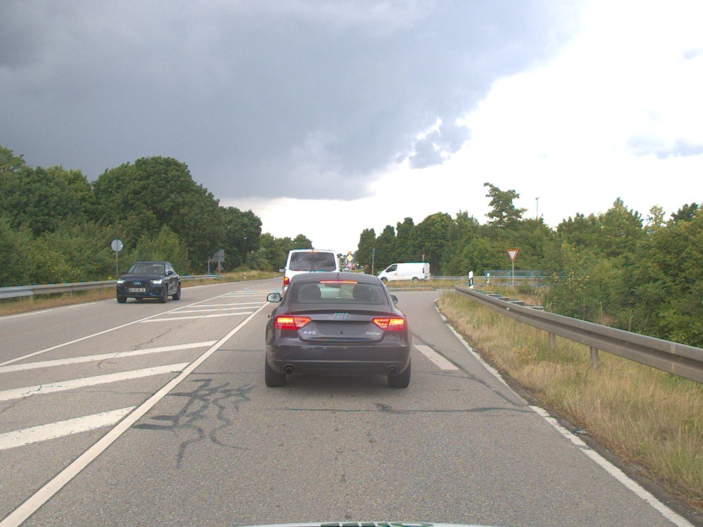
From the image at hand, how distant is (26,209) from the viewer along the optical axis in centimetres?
5947

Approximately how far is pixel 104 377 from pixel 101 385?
58 cm

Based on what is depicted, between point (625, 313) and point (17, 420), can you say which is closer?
point (17, 420)

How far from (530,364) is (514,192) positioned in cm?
6934

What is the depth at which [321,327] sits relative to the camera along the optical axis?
25.4ft

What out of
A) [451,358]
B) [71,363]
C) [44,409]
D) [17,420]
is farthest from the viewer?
[451,358]

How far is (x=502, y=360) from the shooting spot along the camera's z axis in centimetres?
1104

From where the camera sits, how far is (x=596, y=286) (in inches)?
1470

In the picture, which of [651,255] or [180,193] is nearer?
[651,255]

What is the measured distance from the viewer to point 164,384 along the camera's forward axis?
904 cm

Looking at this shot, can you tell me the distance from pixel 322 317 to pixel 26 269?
22043mm

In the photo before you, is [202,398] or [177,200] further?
[177,200]

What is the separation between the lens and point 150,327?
54.9ft

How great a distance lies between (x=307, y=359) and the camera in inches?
318

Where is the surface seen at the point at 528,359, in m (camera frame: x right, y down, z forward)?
(2.50, 1.29, 10.07)

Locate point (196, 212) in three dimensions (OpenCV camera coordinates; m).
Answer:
(-15.26, -4.73, 69.31)

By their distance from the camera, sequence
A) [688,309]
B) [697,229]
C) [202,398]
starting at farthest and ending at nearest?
1. [697,229]
2. [688,309]
3. [202,398]

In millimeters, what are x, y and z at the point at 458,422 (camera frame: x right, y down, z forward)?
(1053, 1494, 7012)

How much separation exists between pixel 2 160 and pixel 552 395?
75625 mm

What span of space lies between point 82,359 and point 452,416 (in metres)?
6.50

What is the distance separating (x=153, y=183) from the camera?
70497mm

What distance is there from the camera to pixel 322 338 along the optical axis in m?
8.01

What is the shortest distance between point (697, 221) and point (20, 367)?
25.2m
